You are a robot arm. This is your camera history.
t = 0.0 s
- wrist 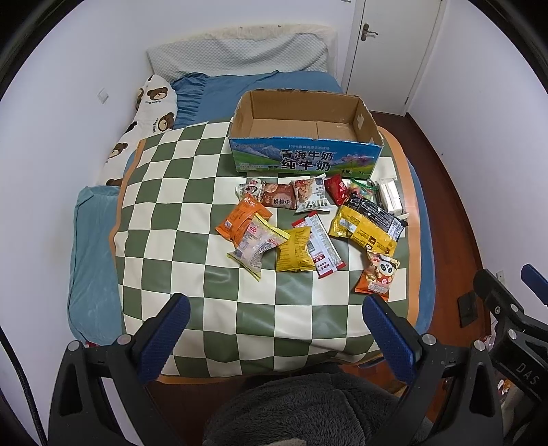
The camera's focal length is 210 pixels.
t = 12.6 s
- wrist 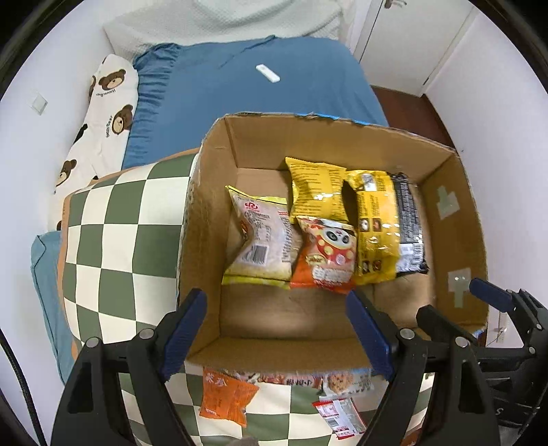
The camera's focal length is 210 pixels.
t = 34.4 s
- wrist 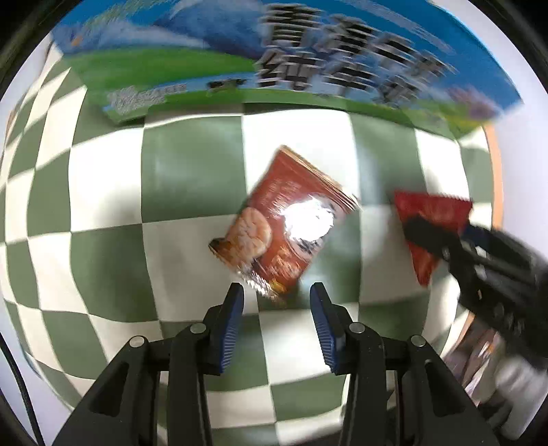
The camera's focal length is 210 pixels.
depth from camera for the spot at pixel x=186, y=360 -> Roughly 59 millimetres from the viewpoint.
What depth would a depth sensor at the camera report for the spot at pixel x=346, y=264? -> The camera is 146 millimetres from the spot at pixel x=346, y=264.
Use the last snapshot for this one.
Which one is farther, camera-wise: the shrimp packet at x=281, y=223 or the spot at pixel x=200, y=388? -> The shrimp packet at x=281, y=223 is further.
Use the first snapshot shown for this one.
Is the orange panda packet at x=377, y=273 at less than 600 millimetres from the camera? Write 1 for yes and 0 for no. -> 1
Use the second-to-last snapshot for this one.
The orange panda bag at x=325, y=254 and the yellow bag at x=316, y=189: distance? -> They're about 80 millimetres apart.
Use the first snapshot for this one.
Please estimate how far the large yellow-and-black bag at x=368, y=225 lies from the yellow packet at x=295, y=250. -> About 173 millimetres, straight-line.
